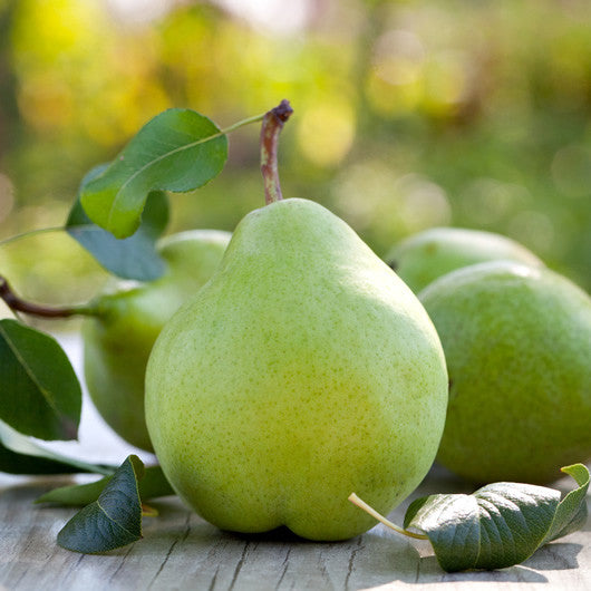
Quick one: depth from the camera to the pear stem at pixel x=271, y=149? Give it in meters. The pear stem at pixel x=271, y=149 sits about 0.421 meters away.
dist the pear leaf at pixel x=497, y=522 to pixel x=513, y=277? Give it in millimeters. Roughly 122 millimeters in a straight line.
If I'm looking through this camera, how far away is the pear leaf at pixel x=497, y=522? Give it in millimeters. It's about 352 millimeters away.
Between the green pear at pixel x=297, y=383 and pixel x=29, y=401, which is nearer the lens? The green pear at pixel x=297, y=383 is closer to the camera.
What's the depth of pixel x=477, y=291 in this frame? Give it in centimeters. Its depth is about 45.5 centimeters.
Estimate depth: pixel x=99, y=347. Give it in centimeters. 47.1 centimeters or so.
